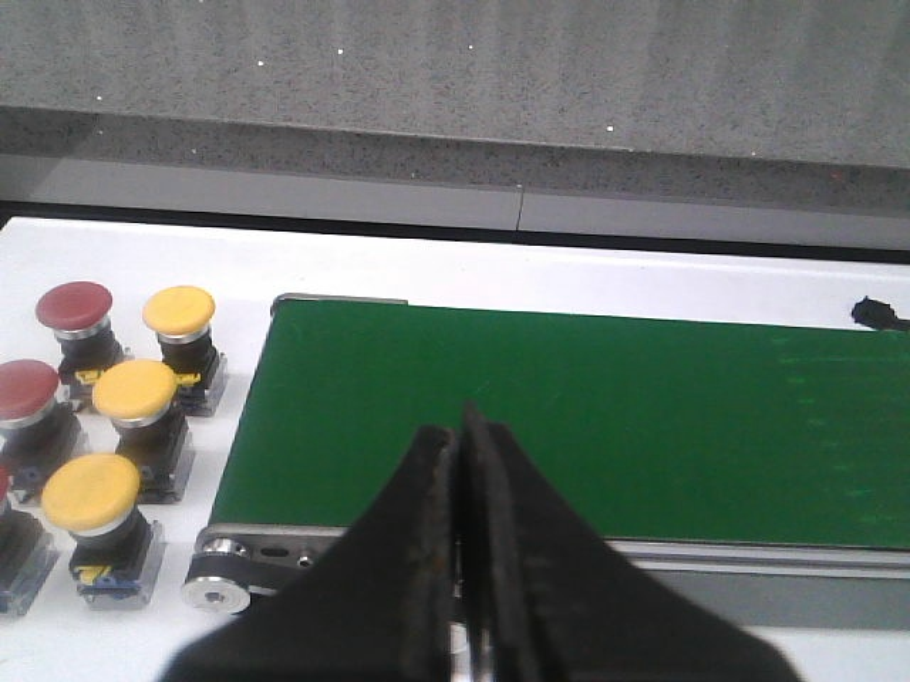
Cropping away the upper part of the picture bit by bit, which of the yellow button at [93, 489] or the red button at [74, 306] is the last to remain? the yellow button
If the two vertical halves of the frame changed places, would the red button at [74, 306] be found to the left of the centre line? no
